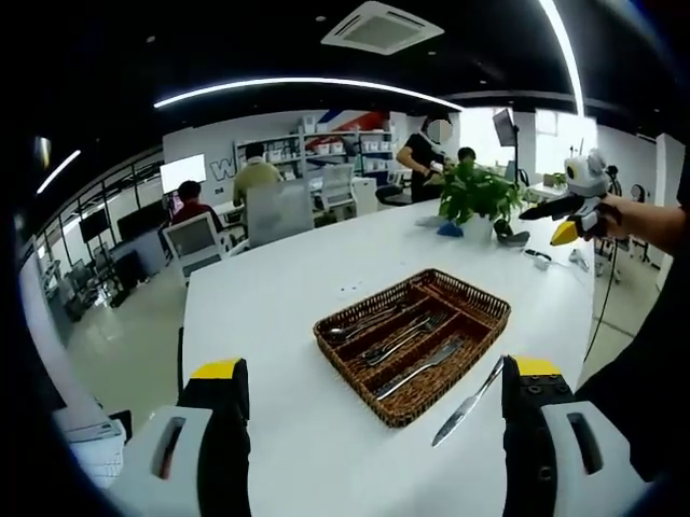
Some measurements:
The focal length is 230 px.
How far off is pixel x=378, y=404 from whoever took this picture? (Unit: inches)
roughly 10.7 inches
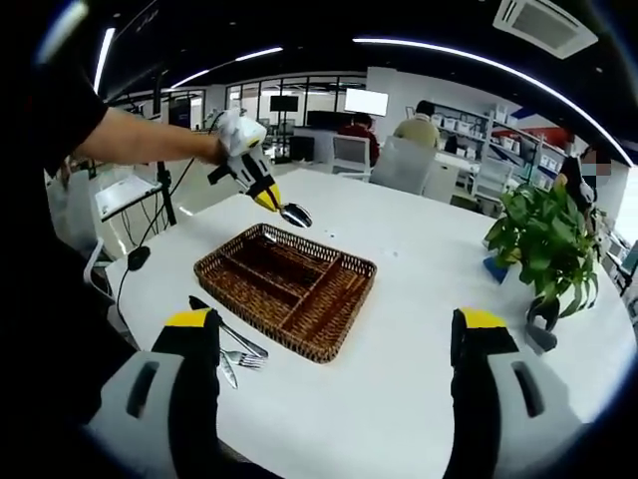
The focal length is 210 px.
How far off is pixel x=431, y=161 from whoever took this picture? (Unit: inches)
roughly 51.0 inches
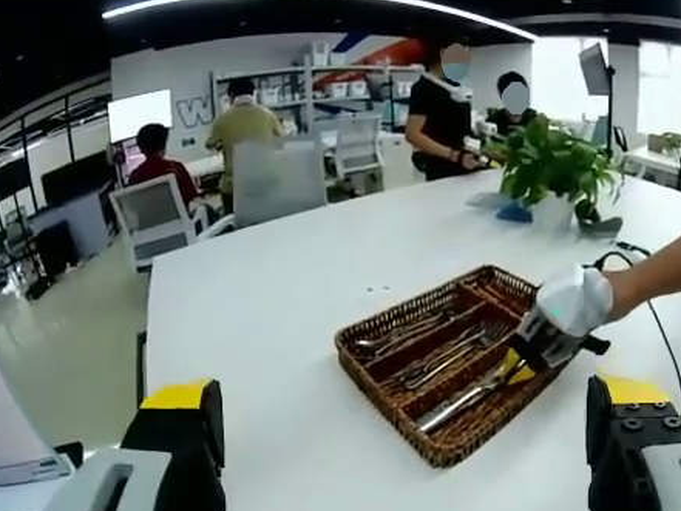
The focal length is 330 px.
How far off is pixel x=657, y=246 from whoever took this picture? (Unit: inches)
roughly 24.8 inches
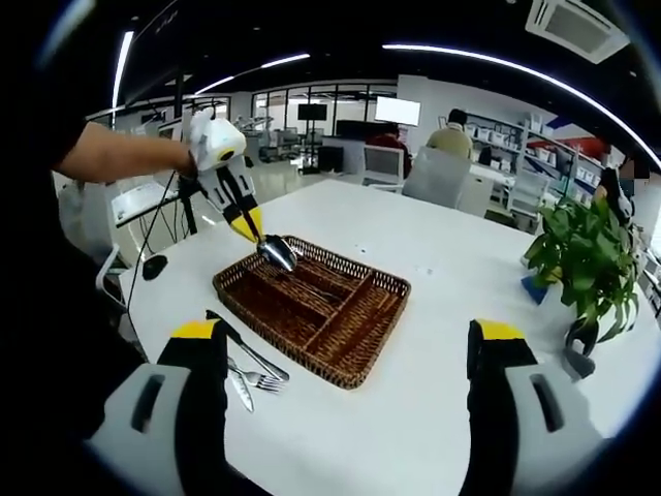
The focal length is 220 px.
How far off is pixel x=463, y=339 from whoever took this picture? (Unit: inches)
roughly 14.7 inches
